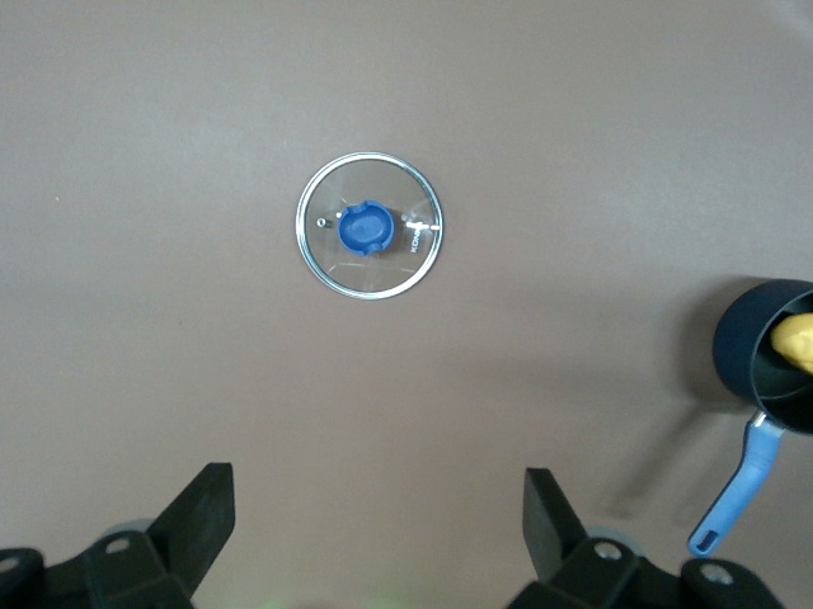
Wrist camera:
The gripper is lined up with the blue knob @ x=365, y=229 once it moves four centimetres left and twelve centimetres up.
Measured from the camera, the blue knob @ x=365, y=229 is fifty-four centimetres away.
